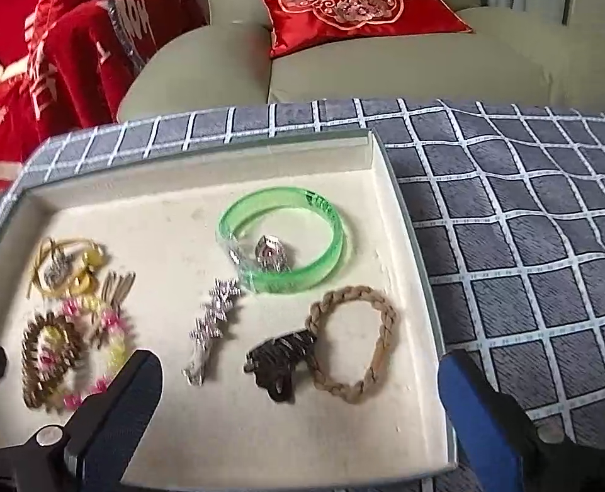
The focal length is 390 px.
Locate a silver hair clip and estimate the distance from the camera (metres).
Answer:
(214, 326), 0.198 metres

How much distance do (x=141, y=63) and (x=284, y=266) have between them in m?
0.695

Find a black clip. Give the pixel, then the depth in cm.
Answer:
(281, 364), 17.2 cm

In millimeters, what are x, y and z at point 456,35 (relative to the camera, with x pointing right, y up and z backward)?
(304, 415, -640)

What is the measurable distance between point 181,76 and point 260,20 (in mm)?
430

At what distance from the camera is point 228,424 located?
0.553 feet

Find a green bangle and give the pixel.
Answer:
(340, 232)

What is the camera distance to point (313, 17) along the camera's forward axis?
2.183 ft

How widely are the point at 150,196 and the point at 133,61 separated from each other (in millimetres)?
582

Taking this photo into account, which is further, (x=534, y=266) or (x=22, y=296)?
(x=22, y=296)

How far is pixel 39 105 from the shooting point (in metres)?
0.637

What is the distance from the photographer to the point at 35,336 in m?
0.187

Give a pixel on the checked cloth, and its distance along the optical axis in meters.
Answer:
(592, 295), 0.189 meters

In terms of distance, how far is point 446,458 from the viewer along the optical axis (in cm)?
12.3

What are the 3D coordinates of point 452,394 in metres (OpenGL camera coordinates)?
(0.042, -0.041, -0.097)

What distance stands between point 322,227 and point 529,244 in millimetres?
136

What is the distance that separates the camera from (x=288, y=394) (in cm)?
17.3

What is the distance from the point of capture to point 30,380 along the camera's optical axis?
17.6cm

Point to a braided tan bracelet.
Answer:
[388,326]

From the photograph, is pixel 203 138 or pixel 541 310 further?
pixel 203 138

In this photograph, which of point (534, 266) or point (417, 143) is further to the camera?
point (417, 143)

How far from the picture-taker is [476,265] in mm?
214
